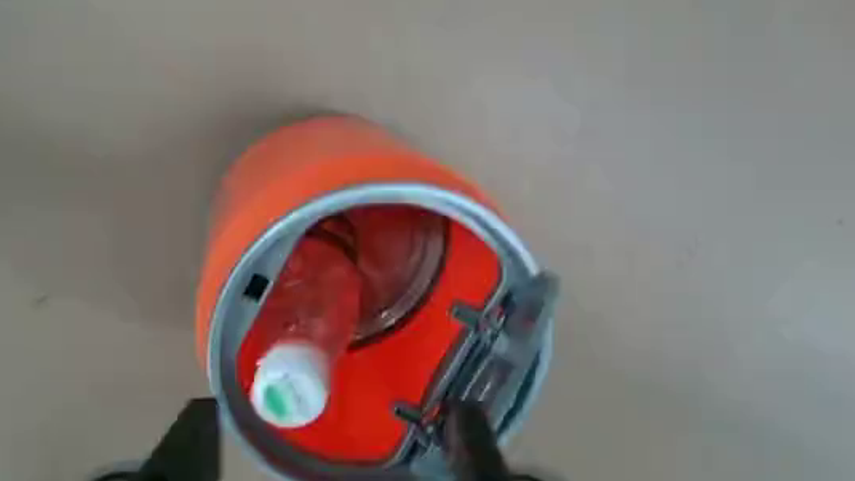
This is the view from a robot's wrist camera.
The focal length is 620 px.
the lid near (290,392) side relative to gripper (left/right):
Left
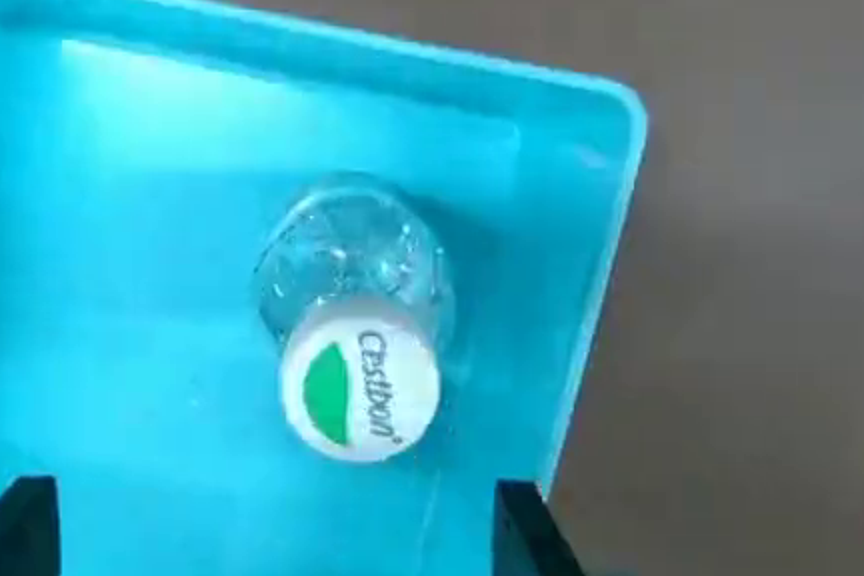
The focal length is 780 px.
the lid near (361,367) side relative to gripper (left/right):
Right
